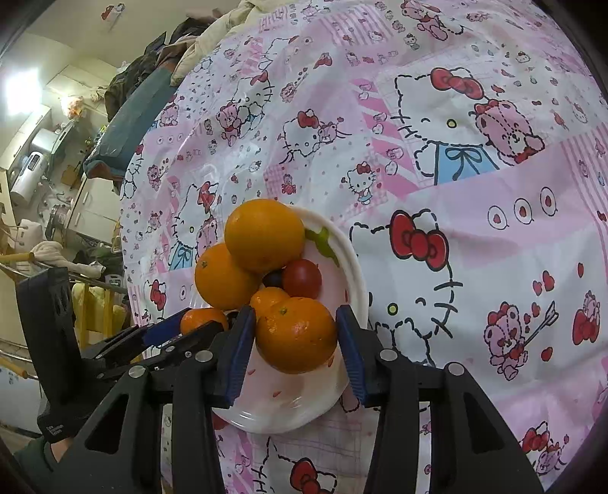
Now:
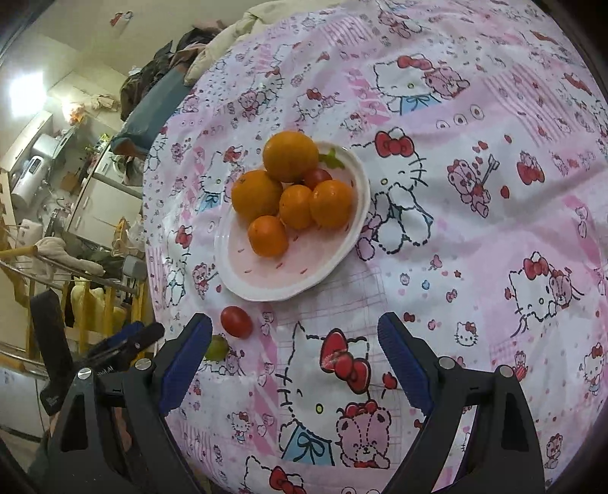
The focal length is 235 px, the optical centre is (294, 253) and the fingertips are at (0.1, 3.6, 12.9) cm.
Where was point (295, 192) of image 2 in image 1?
[268, 299]
